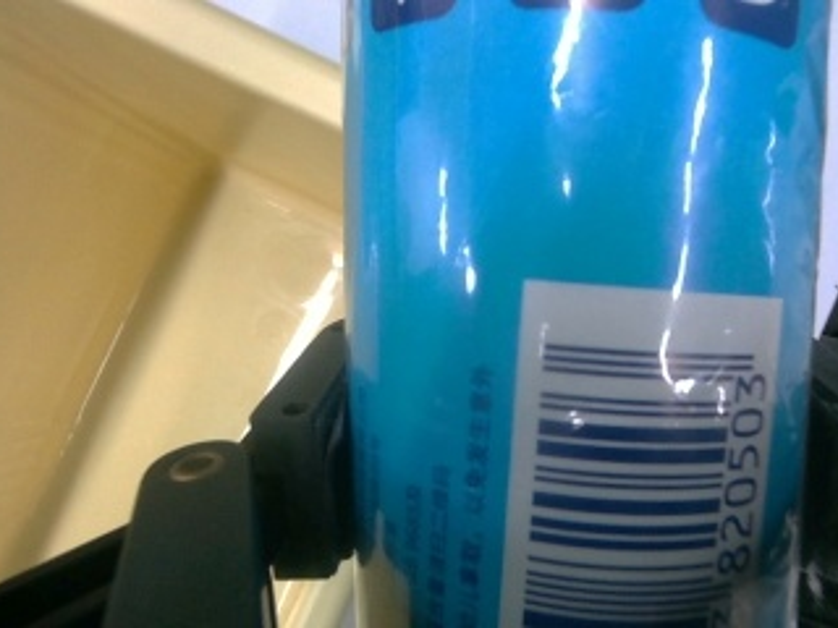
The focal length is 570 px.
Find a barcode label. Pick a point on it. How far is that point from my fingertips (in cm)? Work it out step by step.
Where the fingertips would meet: at (548, 352), depth: about 11.4 cm
Barcode label: at (645, 404), depth: about 5.9 cm
Forward = object depth - fingertip depth = 5.9 - 11.4 = -5.5 cm
Right of the fingertips: about 0.5 cm
Down from the fingertips: about 0.2 cm
Total distance = sqrt(forward^2 + right^2 + down^2) = sqrt((-5.5)^2 + 0.5^2 + 0.2^2) = 5.5 cm
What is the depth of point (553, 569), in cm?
6.0
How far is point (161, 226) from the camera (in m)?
0.264
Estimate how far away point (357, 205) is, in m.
0.069
